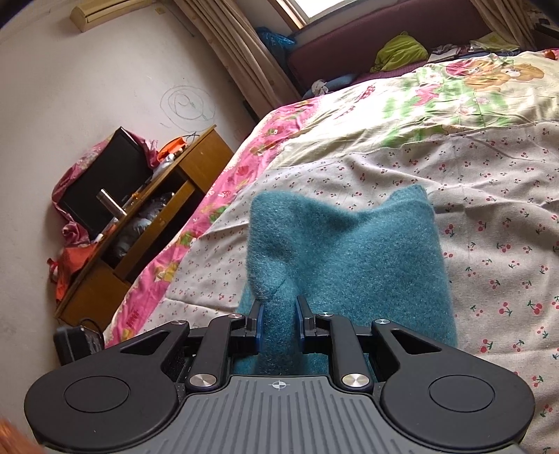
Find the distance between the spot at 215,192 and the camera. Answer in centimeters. around 88.5 centimeters
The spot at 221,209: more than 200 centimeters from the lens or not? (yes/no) no
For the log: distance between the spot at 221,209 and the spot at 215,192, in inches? around 6.0 inches
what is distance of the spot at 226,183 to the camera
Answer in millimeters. around 898 millimeters
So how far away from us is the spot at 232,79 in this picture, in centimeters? around 206.6 centimeters
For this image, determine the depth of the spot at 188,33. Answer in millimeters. around 1686 millimeters
